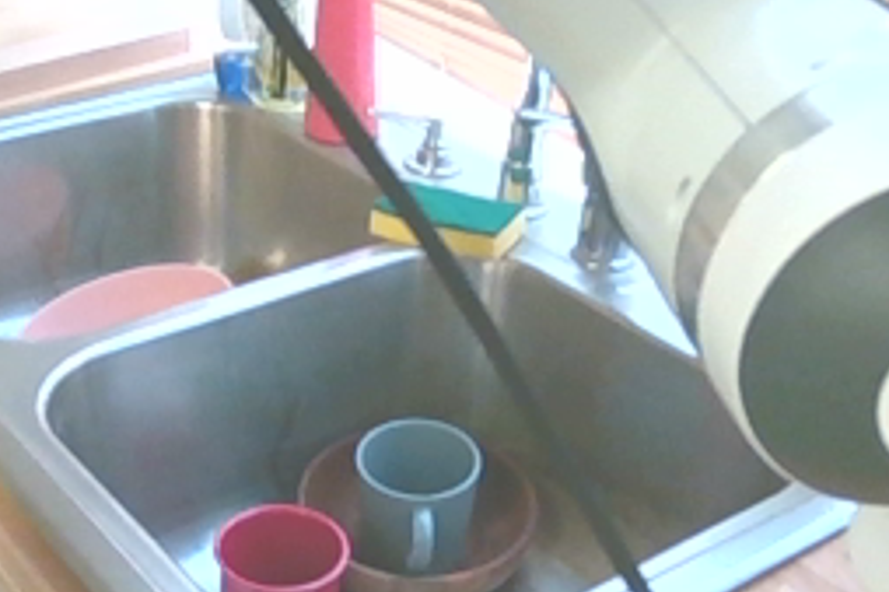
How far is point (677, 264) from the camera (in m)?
0.351
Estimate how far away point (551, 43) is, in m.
0.373
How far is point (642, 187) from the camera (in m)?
0.376
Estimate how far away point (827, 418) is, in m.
0.303
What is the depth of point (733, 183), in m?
0.325
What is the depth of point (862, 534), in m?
0.501
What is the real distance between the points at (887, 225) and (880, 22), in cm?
9.3
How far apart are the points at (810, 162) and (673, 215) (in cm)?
5.1
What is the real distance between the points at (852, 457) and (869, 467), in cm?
0.5
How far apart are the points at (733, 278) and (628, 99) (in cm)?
9.0
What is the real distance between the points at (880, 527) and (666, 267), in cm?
18.1
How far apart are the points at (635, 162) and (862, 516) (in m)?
0.190
